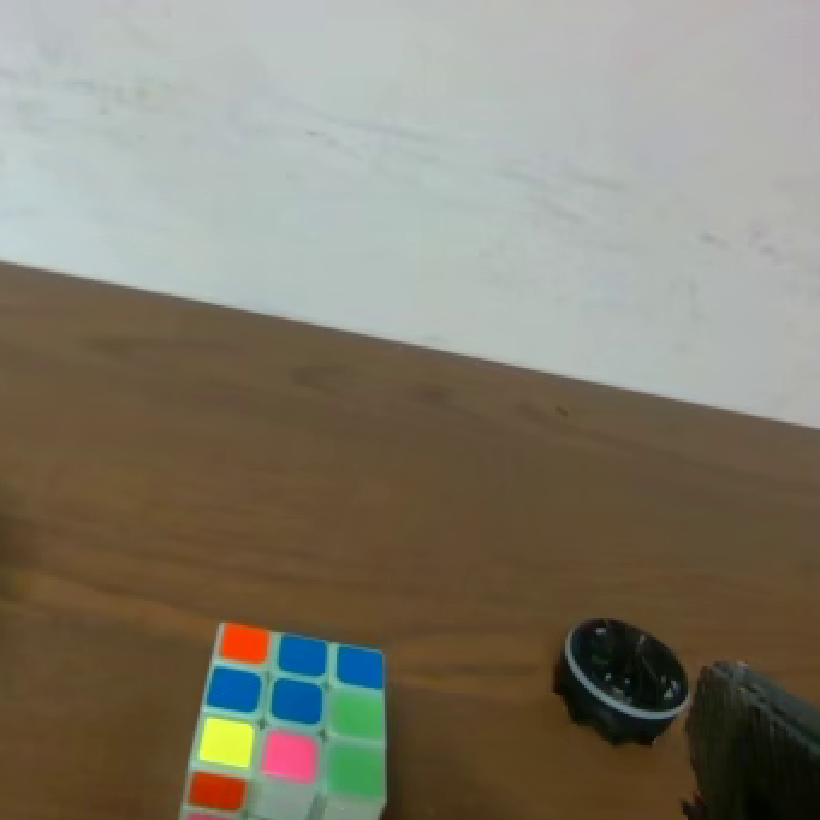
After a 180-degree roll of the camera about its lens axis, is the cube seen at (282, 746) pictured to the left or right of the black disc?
right
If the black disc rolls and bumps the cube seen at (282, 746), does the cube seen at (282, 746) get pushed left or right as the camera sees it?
left
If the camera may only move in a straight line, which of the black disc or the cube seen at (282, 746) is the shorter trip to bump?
the cube
